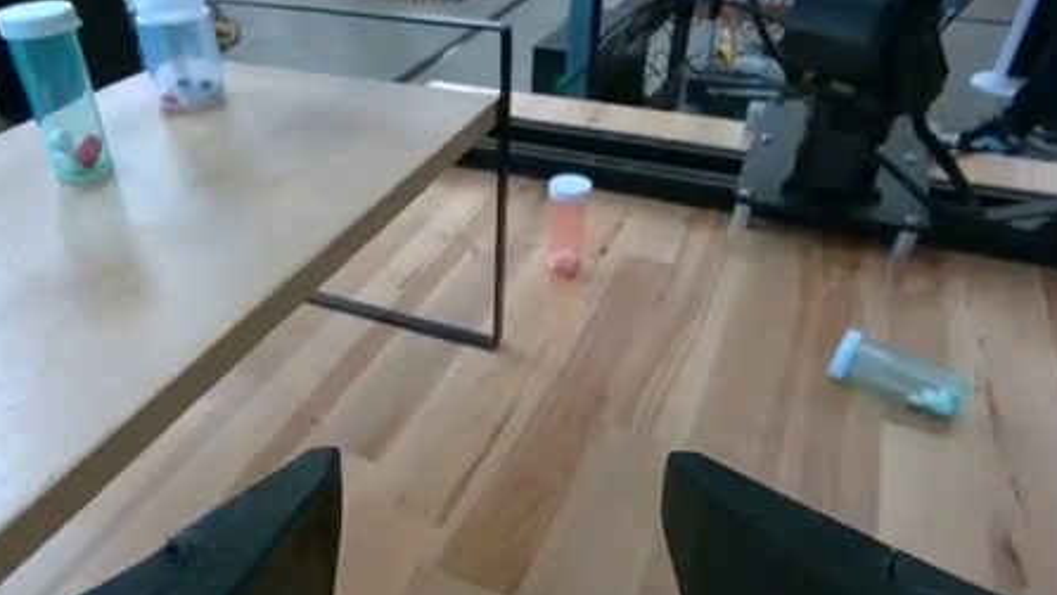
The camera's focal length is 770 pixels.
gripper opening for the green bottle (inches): 1
